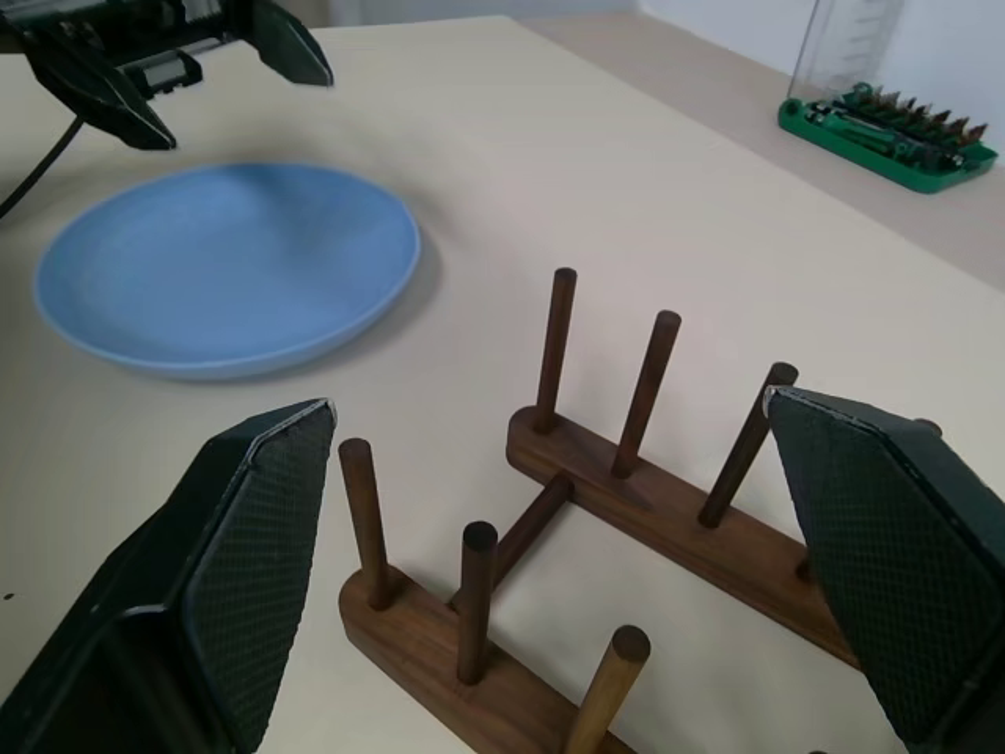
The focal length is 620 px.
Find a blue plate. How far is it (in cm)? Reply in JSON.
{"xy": [231, 270], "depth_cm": 33.9}
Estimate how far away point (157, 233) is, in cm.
35.3
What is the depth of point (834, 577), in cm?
8.4
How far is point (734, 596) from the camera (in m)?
0.223
